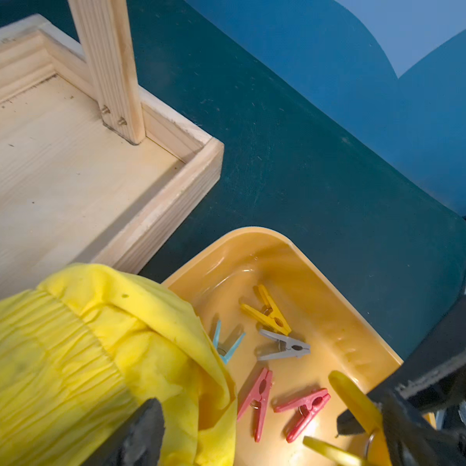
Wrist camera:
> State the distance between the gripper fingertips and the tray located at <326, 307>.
17 centimeters
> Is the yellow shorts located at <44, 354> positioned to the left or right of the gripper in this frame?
Left
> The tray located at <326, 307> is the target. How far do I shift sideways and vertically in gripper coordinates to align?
6 centimeters to the right, 7 centimeters down
